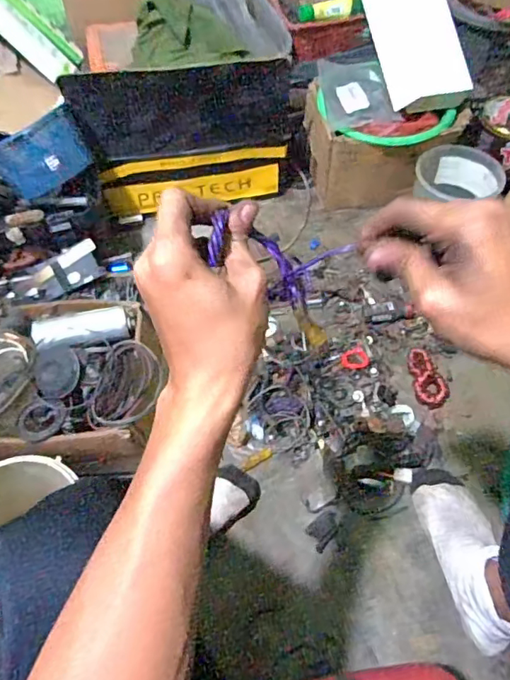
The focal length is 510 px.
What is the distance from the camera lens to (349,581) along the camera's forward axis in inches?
28.79

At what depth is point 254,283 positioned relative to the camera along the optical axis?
292 millimetres

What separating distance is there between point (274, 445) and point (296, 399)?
0.280ft

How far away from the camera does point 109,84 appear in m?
0.928

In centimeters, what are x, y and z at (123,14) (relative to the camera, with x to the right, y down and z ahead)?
(-29.6, -73.5, 114.9)

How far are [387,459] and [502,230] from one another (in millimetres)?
629

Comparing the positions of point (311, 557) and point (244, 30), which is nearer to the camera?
point (311, 557)

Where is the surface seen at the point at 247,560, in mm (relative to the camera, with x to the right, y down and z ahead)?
(-9, 321, 747)

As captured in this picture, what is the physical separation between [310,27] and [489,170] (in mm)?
468

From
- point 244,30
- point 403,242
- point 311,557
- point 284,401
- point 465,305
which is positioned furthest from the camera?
point 244,30

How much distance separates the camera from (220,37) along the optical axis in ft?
3.204

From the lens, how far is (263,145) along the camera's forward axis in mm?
1110

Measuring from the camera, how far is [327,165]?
3.529ft

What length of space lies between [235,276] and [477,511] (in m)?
0.648

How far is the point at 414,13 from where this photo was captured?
3.284 feet

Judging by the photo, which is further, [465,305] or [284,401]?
[284,401]

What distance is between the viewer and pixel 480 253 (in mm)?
254

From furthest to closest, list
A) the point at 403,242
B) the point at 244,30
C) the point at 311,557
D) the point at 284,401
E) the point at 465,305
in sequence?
the point at 244,30, the point at 284,401, the point at 311,557, the point at 403,242, the point at 465,305

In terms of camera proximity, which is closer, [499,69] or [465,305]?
[465,305]

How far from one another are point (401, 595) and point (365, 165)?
30.35 inches

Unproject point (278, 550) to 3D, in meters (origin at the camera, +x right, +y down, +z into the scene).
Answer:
(0.035, 0.313, 0.760)

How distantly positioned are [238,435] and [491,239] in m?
0.653

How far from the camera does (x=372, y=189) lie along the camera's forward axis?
1044mm
